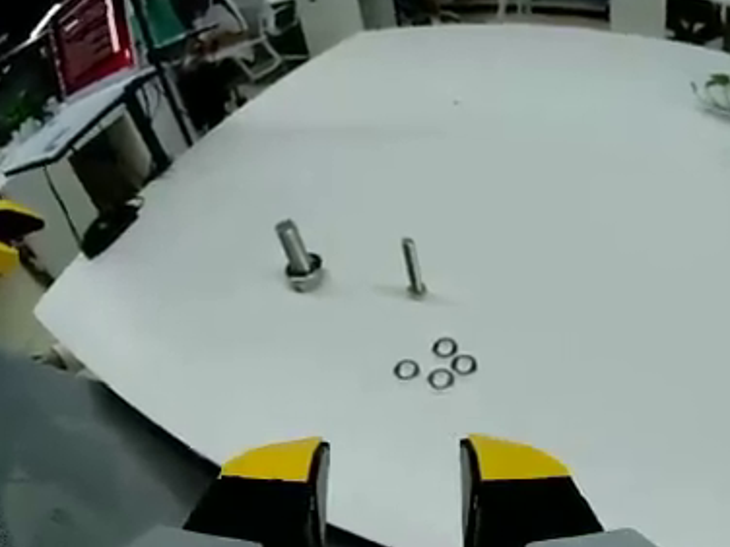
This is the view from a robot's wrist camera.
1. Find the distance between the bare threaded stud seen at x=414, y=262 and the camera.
321mm
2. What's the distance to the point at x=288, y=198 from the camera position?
506mm
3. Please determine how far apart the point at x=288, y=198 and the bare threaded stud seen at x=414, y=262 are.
245mm
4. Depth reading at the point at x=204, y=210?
544mm
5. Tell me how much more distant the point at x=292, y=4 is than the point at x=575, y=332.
2807mm
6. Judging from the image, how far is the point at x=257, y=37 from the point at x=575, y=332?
2635mm
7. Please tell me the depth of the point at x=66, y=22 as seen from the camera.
611mm
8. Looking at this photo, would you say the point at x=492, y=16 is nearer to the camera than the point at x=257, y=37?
No
